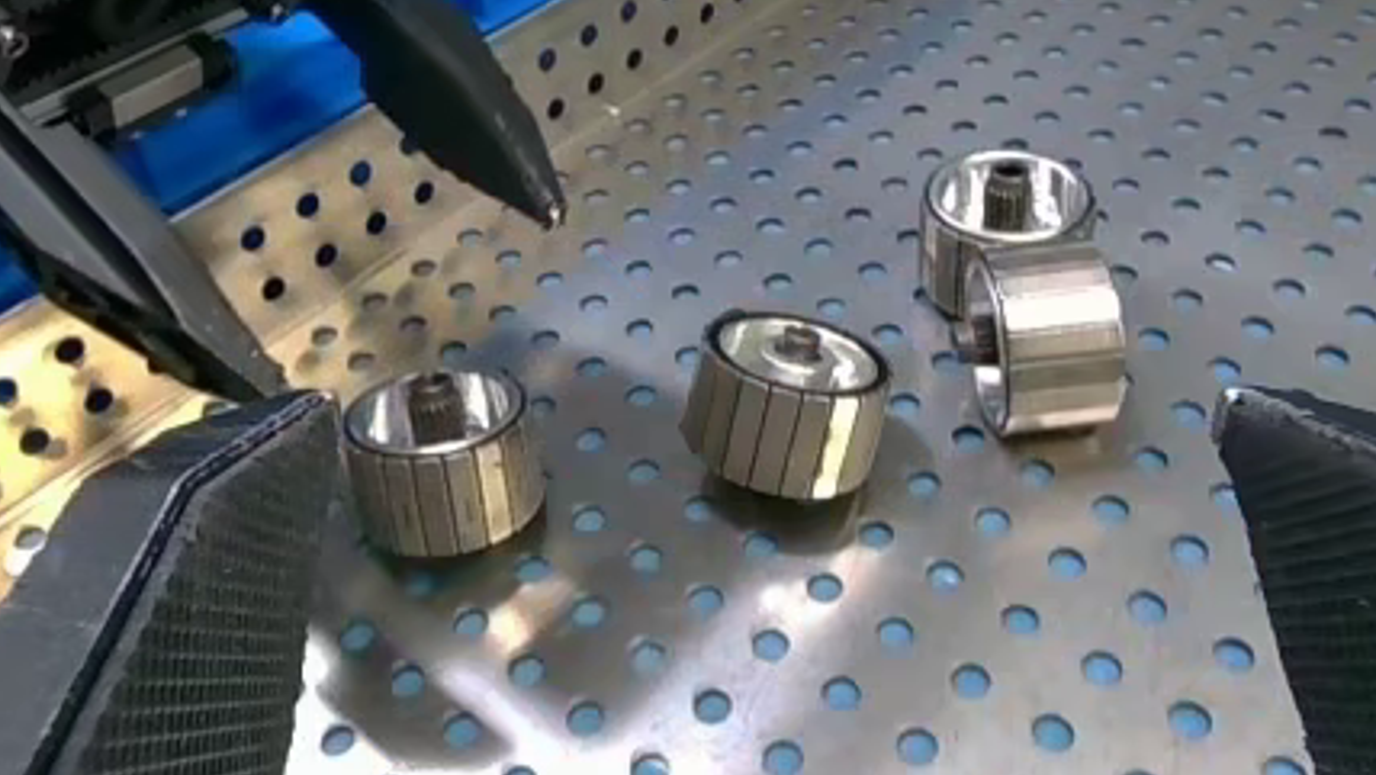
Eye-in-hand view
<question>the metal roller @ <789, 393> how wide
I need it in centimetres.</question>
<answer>The width of the metal roller @ <789, 393> is 3.3 cm.</answer>
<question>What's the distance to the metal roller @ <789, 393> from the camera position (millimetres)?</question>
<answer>In this image, the depth of the metal roller @ <789, 393> is roughly 213 mm.</answer>
